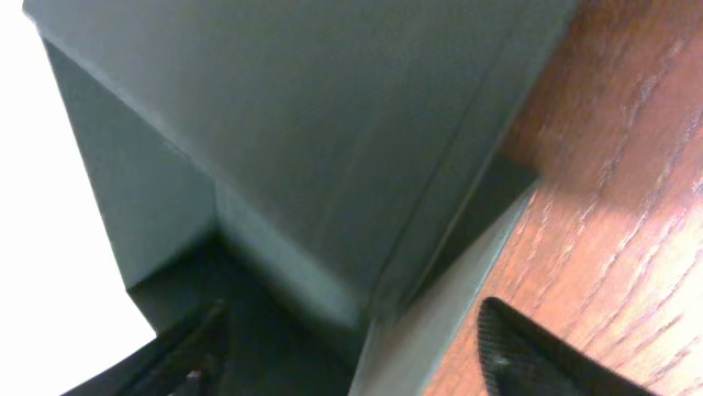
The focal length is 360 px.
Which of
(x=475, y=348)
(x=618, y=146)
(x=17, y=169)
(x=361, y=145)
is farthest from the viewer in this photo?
(x=17, y=169)

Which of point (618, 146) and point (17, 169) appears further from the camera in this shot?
point (17, 169)

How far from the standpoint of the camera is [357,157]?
0.228 feet

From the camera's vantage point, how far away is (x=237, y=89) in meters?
0.076

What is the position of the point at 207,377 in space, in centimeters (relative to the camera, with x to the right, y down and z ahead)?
(-3.3, 4.2, 8.2)

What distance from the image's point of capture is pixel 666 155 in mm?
88

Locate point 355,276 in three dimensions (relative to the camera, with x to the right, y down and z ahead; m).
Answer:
(0.001, 0.016, 0.070)

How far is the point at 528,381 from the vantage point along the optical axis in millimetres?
66

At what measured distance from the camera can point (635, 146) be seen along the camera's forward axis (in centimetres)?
9.2

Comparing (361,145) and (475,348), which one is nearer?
(361,145)

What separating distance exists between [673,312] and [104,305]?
36.1 cm

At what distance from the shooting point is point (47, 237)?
231 mm

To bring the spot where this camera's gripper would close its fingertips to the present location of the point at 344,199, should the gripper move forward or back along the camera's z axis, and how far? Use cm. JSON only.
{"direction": "back", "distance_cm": 2.4}

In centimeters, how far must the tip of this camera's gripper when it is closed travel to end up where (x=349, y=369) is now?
15.7

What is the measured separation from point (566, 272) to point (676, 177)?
0.042 m

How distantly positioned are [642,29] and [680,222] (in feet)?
0.164

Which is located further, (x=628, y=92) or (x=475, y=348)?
(x=475, y=348)

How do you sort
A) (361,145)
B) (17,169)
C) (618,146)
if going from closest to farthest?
(361,145)
(618,146)
(17,169)

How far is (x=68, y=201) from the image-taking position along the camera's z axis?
228 millimetres

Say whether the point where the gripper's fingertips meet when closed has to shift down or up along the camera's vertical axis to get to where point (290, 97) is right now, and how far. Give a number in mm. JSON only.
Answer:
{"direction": "up", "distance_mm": 55}

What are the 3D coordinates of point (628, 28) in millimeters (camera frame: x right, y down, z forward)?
(67, -40, 85)

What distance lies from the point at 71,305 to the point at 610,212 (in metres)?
0.347

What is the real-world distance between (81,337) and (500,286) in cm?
33.8

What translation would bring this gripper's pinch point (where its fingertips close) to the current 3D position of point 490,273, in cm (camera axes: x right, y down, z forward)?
(5.5, -0.5, 4.1)

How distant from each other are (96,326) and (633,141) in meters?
0.381

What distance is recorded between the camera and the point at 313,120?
0.235 feet

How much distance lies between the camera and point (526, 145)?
0.363 feet
